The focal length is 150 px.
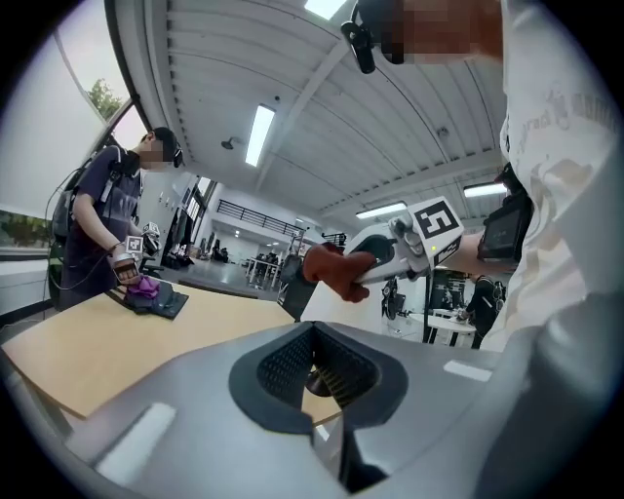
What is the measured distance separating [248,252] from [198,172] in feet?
9.672

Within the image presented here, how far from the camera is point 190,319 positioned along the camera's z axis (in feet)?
1.604

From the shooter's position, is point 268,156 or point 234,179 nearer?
point 268,156

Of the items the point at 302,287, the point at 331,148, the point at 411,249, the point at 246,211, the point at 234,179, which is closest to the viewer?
the point at 411,249

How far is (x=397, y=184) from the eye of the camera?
2178 mm

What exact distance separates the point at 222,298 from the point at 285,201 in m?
3.382

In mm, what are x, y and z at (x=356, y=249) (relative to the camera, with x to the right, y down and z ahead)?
(78, 2, 248)

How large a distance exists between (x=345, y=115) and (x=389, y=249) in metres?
1.950

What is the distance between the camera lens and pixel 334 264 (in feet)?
0.679

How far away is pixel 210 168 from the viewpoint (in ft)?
9.461

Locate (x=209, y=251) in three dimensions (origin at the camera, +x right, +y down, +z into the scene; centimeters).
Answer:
(-348.0, 9.8, 443.1)

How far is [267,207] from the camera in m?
4.875

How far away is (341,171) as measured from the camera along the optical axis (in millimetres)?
2389

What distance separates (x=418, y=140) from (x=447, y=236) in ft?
7.007

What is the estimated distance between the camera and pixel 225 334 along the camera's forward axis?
48.9cm

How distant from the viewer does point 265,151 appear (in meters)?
2.188

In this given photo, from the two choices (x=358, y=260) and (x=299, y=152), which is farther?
(x=299, y=152)

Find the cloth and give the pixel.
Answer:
(330, 271)
